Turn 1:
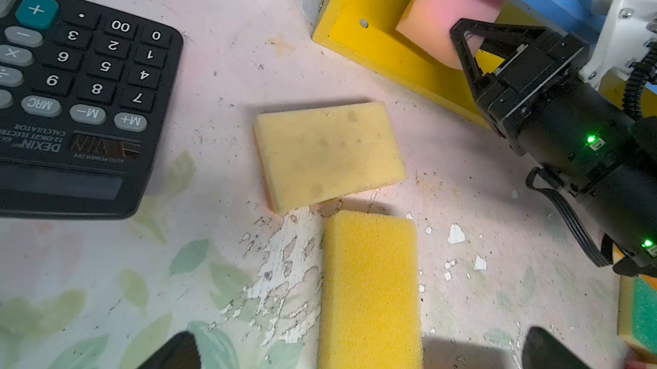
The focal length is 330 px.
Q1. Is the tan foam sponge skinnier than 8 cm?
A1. yes

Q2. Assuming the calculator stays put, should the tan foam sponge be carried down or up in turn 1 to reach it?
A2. up

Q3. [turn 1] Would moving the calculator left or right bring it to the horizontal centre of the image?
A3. right

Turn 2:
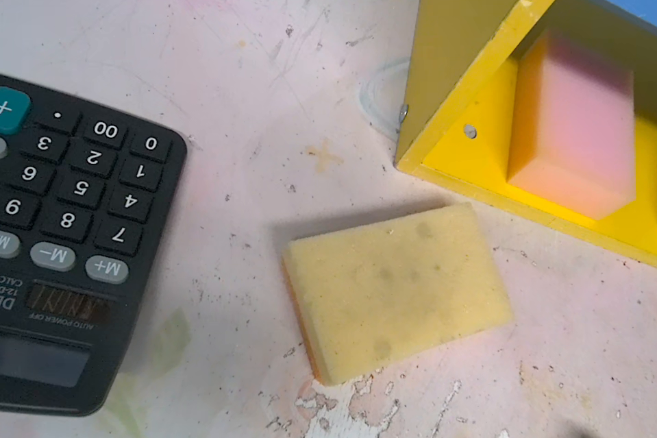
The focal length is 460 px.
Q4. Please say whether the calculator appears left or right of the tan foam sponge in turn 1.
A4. left

